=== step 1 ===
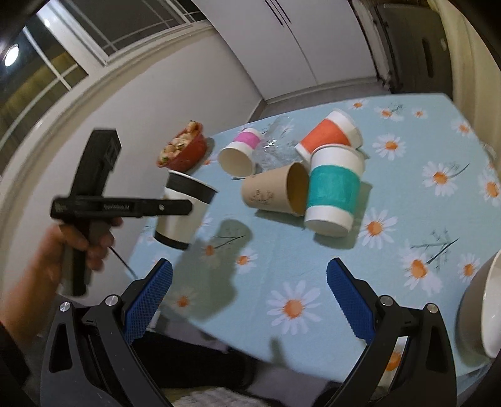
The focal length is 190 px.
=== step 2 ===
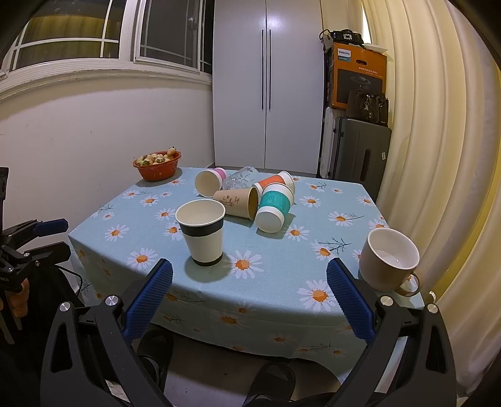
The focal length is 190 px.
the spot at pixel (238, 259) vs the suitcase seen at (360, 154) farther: suitcase seen at (360, 154)
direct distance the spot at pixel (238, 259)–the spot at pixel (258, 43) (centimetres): 179.0
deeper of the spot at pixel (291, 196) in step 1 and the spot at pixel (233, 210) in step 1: spot at pixel (233, 210) in step 1
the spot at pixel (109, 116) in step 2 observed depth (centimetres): 64.4
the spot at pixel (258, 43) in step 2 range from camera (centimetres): 123.4
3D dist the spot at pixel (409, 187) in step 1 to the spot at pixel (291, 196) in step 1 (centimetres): 16.7
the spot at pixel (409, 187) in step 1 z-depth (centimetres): 18.6
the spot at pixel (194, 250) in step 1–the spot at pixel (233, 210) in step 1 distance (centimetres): 10.1
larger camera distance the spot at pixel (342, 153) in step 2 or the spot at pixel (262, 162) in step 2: spot at pixel (262, 162) in step 2
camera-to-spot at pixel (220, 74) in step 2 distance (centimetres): 145.0
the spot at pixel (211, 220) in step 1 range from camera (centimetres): 35.9
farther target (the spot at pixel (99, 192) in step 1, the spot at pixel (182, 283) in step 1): spot at pixel (182, 283) in step 1
